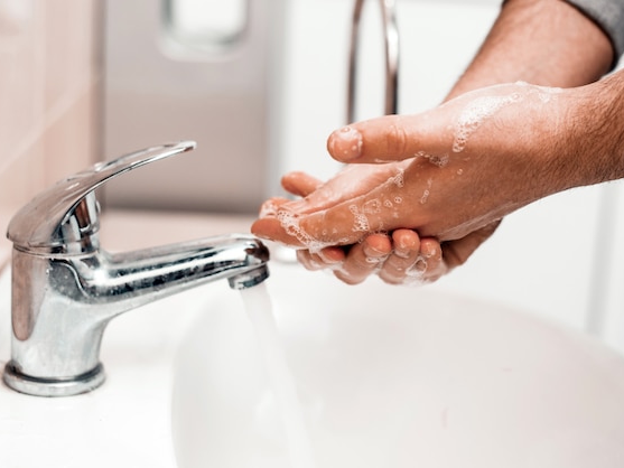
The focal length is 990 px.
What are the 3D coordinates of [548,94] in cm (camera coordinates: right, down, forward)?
(14, -8, 59)

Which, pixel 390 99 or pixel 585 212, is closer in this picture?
pixel 390 99

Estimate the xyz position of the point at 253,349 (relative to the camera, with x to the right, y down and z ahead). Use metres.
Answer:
(-0.05, 0.09, 0.80)

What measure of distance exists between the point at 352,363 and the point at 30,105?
0.34m

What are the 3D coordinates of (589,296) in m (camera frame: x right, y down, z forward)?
(0.35, 0.08, 1.23)

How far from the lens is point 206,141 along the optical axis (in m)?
1.47

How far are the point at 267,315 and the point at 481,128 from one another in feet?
0.62

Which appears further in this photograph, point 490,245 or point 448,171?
point 490,245

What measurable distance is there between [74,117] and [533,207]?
1.84ft

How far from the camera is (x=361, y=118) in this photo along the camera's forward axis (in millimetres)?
1179

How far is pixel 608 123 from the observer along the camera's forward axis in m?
0.57

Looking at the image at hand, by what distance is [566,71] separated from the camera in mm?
822

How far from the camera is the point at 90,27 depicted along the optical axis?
4.19ft

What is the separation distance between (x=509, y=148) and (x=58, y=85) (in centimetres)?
55

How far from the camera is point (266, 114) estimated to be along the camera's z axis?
4.82 feet

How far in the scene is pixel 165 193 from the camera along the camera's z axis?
148cm

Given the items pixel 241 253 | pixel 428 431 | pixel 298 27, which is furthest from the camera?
pixel 298 27

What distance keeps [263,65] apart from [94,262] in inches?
34.5

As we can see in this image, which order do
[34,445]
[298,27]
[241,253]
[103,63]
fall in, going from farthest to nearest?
1. [103,63]
2. [298,27]
3. [241,253]
4. [34,445]

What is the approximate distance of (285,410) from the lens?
67 centimetres

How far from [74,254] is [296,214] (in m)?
0.16

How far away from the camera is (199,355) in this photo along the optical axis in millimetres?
743

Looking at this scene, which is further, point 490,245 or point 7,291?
point 490,245
